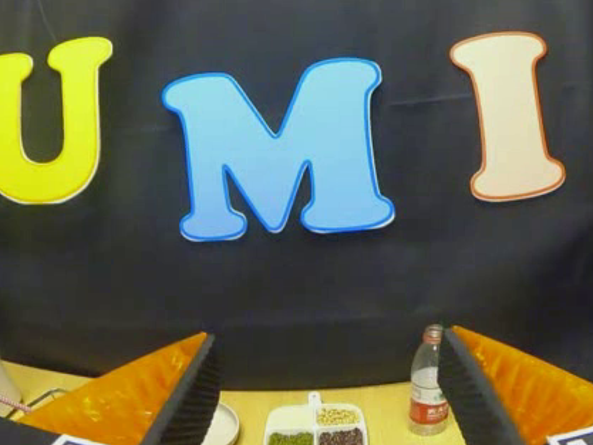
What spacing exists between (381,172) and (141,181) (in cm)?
39.6

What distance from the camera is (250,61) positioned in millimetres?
684

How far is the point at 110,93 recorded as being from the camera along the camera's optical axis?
701mm

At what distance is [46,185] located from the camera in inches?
28.55

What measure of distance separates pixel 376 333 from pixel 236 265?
0.273m

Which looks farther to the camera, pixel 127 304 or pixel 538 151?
pixel 127 304

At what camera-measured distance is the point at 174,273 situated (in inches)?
30.01

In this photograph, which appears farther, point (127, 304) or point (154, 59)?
point (127, 304)

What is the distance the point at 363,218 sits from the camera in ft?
2.376

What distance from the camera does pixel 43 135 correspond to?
71.5cm

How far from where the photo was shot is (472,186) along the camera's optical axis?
703 mm

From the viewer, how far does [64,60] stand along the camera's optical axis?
686 mm

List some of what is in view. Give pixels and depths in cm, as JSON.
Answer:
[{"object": "bottle", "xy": [425, 380], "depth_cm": 60.5}]

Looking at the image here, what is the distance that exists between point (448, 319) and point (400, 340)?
9.4 centimetres

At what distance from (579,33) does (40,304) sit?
1.160 metres

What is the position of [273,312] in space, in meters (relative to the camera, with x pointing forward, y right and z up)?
(0.769, -0.039, -0.175)

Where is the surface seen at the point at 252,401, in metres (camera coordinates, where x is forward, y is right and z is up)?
(0.789, -0.083, -0.381)
